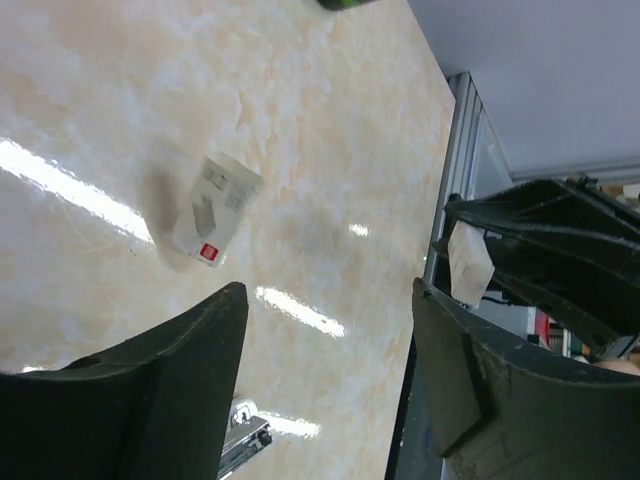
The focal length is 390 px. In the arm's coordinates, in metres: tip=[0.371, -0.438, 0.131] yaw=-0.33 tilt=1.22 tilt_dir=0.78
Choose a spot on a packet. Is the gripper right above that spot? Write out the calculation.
Packet: pixel (215, 209)
Spot straight below the gripper: (179, 290)
Error right in the picture ~ -0.003 m
Error up in the picture ~ 0.041 m
Picture right, in the arm's axes = (cos(yaw), sin(yaw)) = (cos(-0.33), sin(-0.33)) = (0.946, -0.324)
Picture up, in the arm's axes = (-sin(yaw), cos(yaw)) = (0.324, 0.946)
Move = error right * picture right + error up * picture up = -0.003 * (0.946, -0.324) + 0.041 * (0.324, 0.946) = (0.010, 0.040) m
Target = tip + move = (0.371, -0.438) + (0.010, 0.040) = (0.381, -0.398) m
Length of the move = sqrt(0.010**2 + 0.040**2) = 0.041 m
Lined up (within 0.02 m)? 0.041 >= 0.02, so no
